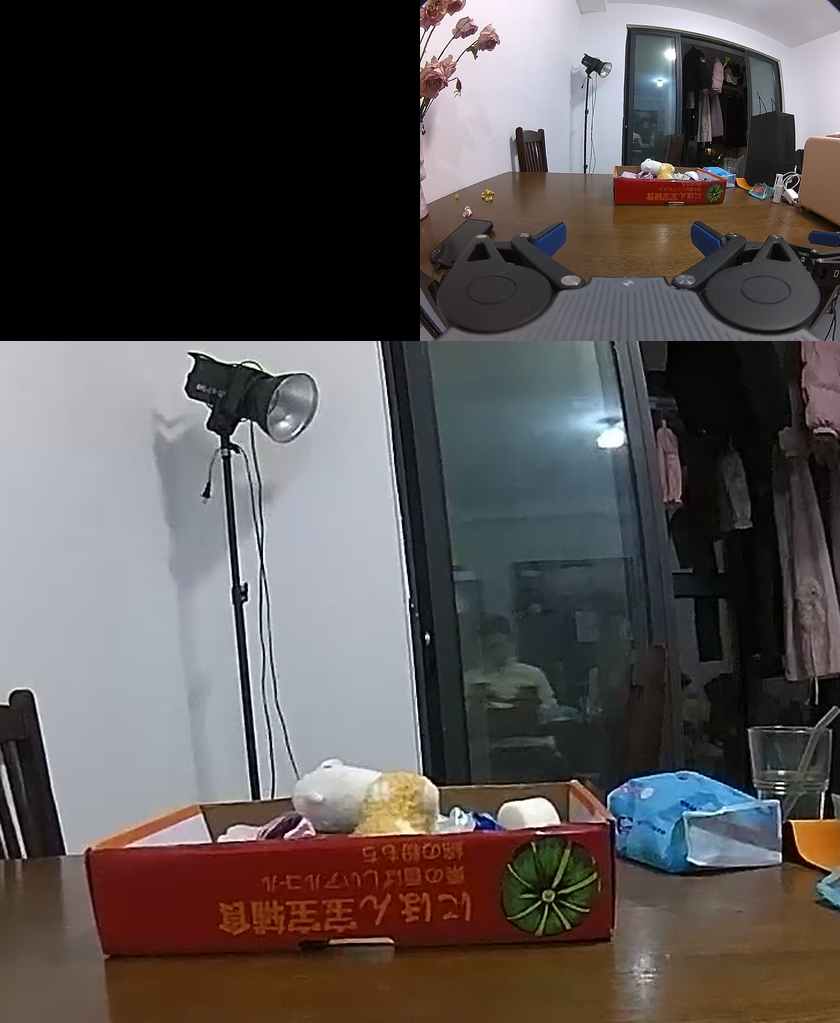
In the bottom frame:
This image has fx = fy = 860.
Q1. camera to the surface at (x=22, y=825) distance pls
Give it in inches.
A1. About 52 inches.

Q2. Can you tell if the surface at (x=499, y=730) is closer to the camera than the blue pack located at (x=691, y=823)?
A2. No.

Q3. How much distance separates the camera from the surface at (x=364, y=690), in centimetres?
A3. The camera is 218 centimetres from the surface at (x=364, y=690).

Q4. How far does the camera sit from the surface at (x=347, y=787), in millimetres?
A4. 673 millimetres from the camera.

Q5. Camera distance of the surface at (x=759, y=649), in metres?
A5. I'd estimate 3.37 metres.

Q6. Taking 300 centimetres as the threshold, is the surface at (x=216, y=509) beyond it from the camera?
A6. No.

